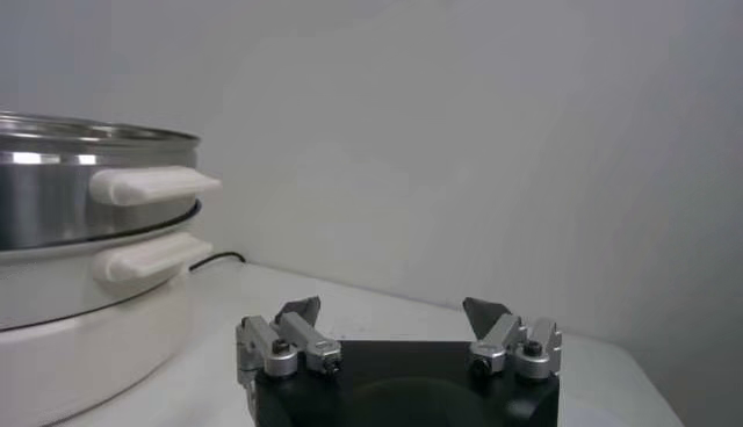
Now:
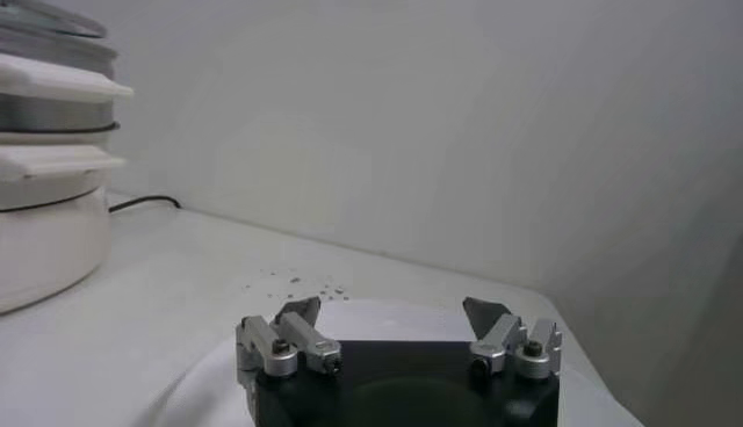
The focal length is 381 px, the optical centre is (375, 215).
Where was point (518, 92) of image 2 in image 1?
[584, 140]
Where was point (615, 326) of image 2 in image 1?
[710, 384]
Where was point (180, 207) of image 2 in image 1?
[245, 261]
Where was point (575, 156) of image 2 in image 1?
[650, 202]
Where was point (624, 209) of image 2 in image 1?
[711, 257]
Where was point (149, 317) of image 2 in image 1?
[236, 396]
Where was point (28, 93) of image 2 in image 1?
[139, 203]
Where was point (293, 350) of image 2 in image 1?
on the gripper
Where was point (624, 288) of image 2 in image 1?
[717, 342]
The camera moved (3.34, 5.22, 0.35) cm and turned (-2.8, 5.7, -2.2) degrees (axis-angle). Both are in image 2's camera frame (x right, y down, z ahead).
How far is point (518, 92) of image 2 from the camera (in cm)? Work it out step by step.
Match in image 1: (584, 140)
Lens distortion: small
Without the rotation = (584, 140) rotated by (2.8, -5.7, 2.2) degrees = (542, 132)
Parallax in y = 132 - 92 = 40 px
Pixels from centre = 132 - 215 = -83 px
Depth = (focal length * move down - pixels from centre * move ahead) / parallax = (381 * 5.22 - (-83) * 0.35) / 40 = (1988.82 - (-29.05)) / 40 = 2017.87 / 40 = 50.4 cm
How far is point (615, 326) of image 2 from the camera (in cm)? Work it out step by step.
Match in image 1: (710, 384)
Lens distortion: small
Without the rotation = (710, 384) rotated by (2.8, -5.7, 2.2) degrees = (637, 361)
Parallax in y = 361 - 326 = 35 px
Pixels from centre = 361 - 215 = 146 px
Depth = (focal length * move down - pixels from centre * move ahead) / parallax = (381 * 5.22 - 146 * 0.35) / 35 = (1988.82 - 51.1) / 35 = 1937.72 / 35 = 55.4 cm
